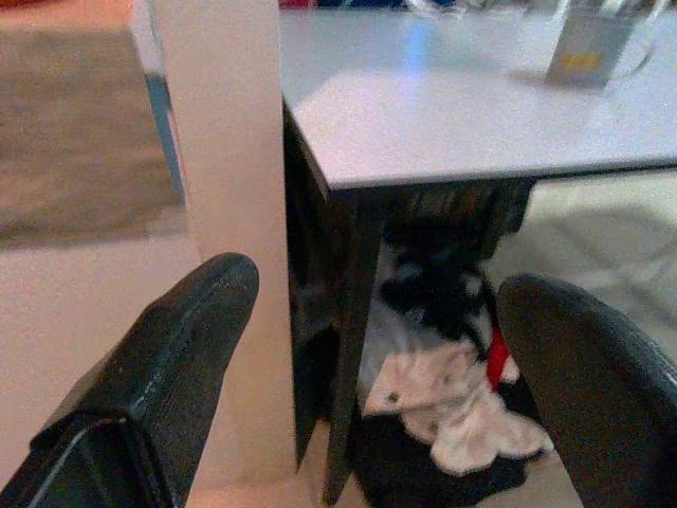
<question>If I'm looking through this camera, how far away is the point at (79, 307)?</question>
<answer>48.2 centimetres.</answer>
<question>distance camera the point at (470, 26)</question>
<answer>79.7 centimetres.</answer>
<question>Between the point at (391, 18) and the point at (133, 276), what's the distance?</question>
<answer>66.6 centimetres.</answer>
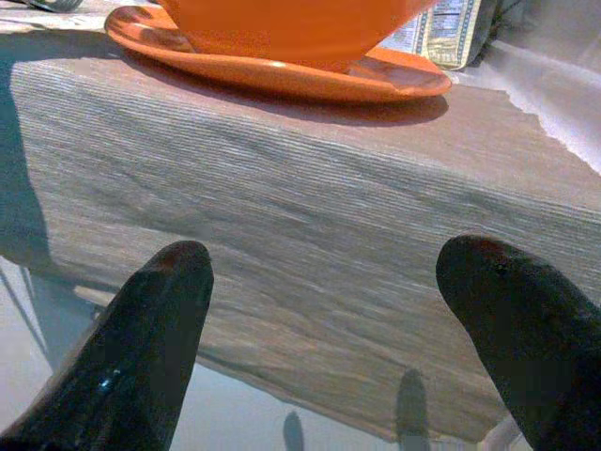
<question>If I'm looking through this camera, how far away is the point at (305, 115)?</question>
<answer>17.0 centimetres.</answer>
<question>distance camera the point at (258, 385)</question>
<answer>26.6 centimetres.</answer>
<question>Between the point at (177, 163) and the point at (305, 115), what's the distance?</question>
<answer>6.3 centimetres.</answer>
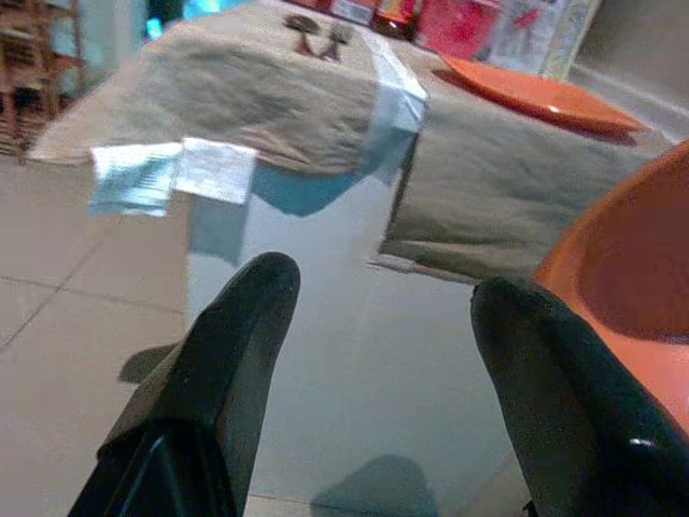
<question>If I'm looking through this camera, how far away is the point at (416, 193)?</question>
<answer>42.8 centimetres.</answer>
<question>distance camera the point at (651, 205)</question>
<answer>19.8 centimetres.</answer>
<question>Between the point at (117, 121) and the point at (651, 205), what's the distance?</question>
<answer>37.5 centimetres.</answer>
